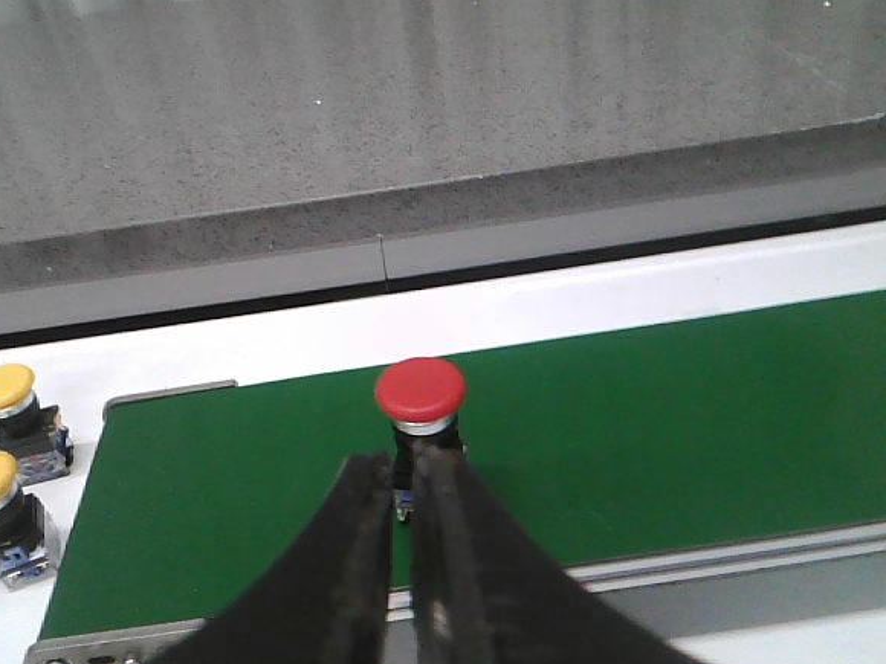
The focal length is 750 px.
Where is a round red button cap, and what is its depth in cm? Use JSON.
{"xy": [422, 390], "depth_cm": 32.7}
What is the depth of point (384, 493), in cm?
10.1
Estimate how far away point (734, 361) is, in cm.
41.0
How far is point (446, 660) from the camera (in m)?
0.077
